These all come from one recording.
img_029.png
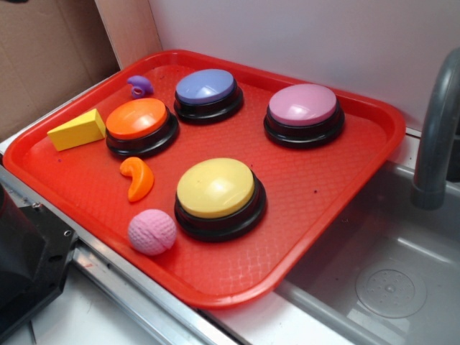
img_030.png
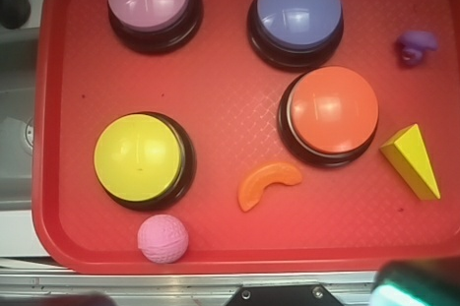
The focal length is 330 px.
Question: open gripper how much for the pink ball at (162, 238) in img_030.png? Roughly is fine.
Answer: Approximately 4 cm

